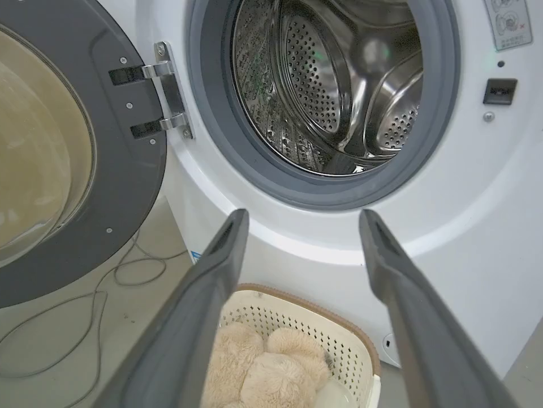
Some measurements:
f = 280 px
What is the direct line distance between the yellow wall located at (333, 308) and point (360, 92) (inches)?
I can't answer that: there isn't a yellow wall in the photo.

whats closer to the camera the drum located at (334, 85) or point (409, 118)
Point (409, 118) is closer to the camera.

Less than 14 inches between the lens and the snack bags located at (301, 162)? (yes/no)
I can't find the snack bags in this picture.

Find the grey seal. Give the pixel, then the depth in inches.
(300, 187), 16.5 inches

